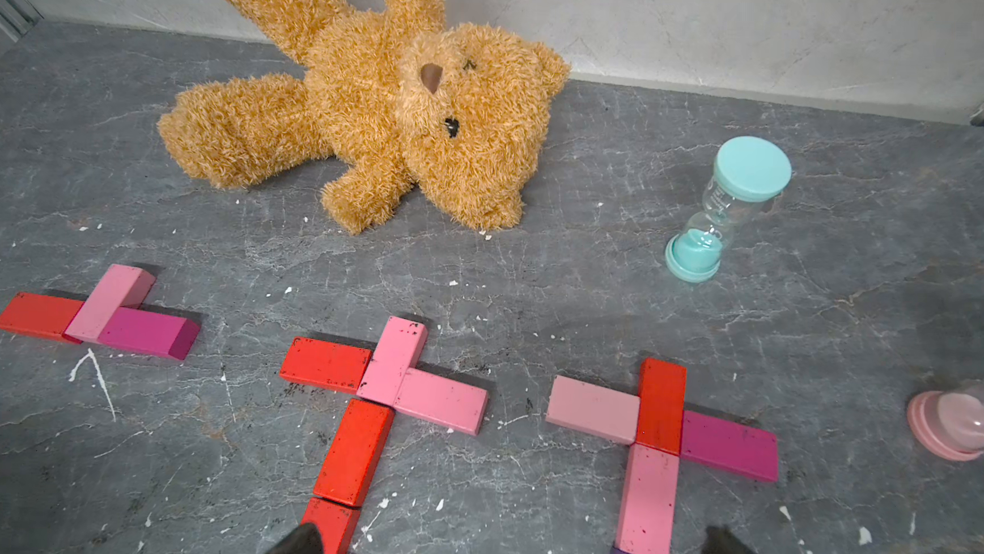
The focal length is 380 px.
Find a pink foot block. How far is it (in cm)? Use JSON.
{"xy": [738, 448], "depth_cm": 24.8}
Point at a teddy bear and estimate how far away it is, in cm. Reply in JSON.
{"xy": [425, 101], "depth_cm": 26.5}
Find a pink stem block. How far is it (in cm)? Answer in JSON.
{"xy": [126, 283], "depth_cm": 30.7}
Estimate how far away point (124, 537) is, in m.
0.24
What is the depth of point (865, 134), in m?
0.38
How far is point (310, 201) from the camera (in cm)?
35.4
